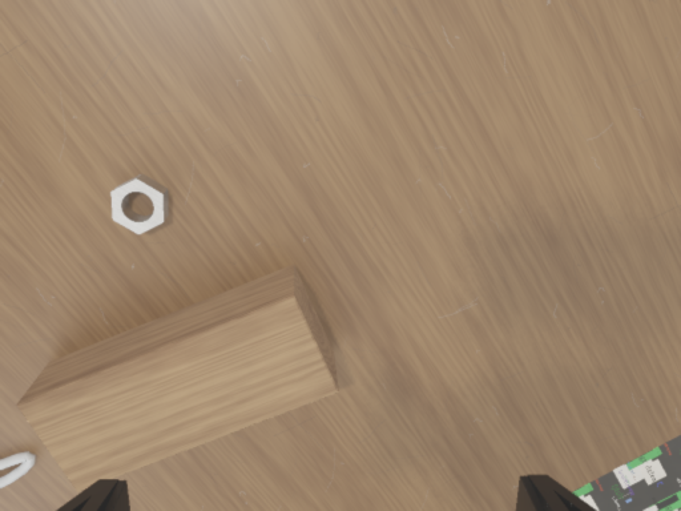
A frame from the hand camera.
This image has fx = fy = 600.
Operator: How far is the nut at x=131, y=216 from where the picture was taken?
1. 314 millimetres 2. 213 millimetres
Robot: 1. 314 millimetres
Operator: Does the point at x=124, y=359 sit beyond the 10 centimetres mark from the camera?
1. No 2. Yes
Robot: 2. Yes
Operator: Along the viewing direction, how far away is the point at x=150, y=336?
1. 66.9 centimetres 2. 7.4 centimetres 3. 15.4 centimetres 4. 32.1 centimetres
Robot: 4. 32.1 centimetres
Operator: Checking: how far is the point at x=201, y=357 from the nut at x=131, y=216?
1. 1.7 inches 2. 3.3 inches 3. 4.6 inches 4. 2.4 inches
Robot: 2. 3.3 inches
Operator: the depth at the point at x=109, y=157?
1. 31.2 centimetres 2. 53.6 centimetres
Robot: 1. 31.2 centimetres
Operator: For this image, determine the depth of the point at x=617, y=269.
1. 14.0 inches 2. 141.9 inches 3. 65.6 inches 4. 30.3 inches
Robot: 1. 14.0 inches
